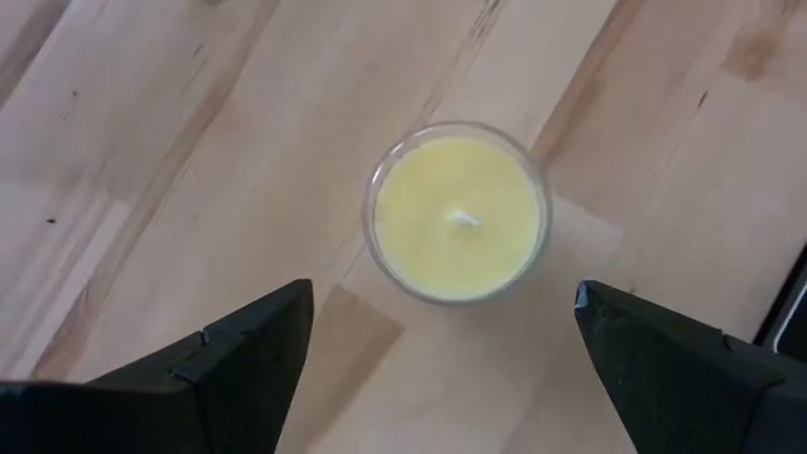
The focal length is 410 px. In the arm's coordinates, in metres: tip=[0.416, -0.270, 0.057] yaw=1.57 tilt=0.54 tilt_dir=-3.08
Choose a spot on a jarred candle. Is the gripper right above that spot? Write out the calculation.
Jarred candle: pixel (458, 209)
Where the gripper would land: (442, 301)
Offset right in the picture ≈ 0.005 m
Offset up in the picture ≈ 0.026 m
Picture right, in the arm's axes = (cos(yaw), sin(yaw)) = (cos(1.57), sin(1.57)) = (0.001, 1.000)
Picture up, in the arm's axes = (-sin(yaw), cos(yaw)) = (-1.000, 0.001)
Move = offset right × picture right + offset up × picture up = 0.005 × (0.001, 1.000) + 0.026 × (-1.000, 0.001) = (-0.026, 0.005) m
Goal = tip + move = (0.416, -0.270) + (-0.026, 0.005) = (0.390, -0.265) m
Length of the move = √((-0.026)² + 0.005²) = 0.026 m
Lined up (within 0.02 m)? 0.026 ≥ 0.02, so no
